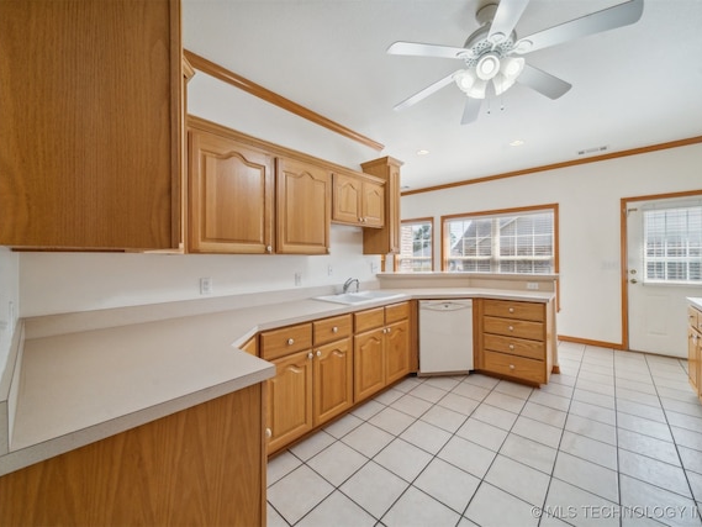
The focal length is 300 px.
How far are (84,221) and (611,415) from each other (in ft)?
10.7

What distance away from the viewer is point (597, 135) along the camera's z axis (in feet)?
10.2

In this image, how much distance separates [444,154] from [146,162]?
361 cm

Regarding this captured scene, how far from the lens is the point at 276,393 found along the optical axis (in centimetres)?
178

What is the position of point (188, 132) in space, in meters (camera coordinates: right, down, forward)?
(-0.90, -0.73, 1.69)

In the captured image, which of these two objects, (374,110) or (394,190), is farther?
(394,190)

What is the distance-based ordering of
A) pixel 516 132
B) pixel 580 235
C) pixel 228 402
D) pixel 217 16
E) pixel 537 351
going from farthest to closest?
pixel 580 235 → pixel 516 132 → pixel 537 351 → pixel 217 16 → pixel 228 402

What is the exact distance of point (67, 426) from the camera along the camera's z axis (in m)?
0.69

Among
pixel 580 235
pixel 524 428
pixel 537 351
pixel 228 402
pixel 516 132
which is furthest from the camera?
pixel 580 235

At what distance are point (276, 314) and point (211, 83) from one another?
166cm

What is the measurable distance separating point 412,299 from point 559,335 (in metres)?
2.74

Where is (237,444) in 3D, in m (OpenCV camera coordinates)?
(-0.35, 0.57, 0.94)

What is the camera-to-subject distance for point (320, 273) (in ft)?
9.19

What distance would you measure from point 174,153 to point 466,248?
496cm

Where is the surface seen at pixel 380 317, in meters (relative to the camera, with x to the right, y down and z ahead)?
(0.26, 0.46, 2.52)

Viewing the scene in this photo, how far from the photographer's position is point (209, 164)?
179 cm

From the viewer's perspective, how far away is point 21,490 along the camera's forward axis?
64 centimetres

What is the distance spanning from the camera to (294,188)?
2.24 m

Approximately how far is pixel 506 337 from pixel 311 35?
286 centimetres

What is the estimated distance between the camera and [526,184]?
4331mm

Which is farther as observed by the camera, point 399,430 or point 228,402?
point 399,430

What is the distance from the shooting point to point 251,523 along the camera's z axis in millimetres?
975

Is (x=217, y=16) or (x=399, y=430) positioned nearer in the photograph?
(x=217, y=16)
